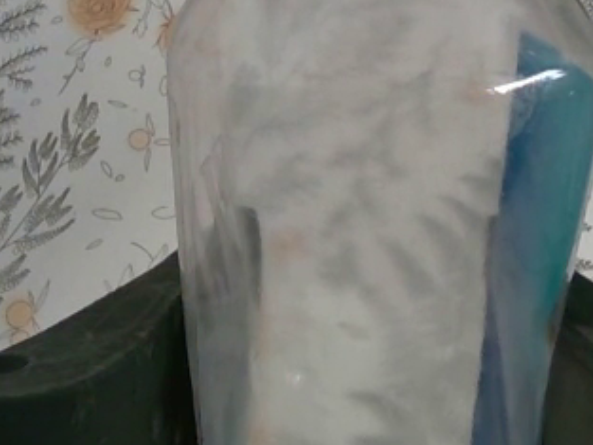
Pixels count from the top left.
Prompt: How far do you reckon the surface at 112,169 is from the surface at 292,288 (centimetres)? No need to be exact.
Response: About 26 cm

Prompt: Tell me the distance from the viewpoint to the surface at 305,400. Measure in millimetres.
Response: About 88 mm

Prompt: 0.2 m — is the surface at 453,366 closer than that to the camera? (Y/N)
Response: Y

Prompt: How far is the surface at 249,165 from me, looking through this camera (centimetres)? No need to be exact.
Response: About 8 cm

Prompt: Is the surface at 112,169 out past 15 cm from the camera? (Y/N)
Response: Y

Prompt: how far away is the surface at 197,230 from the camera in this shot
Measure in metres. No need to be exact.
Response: About 0.09 m

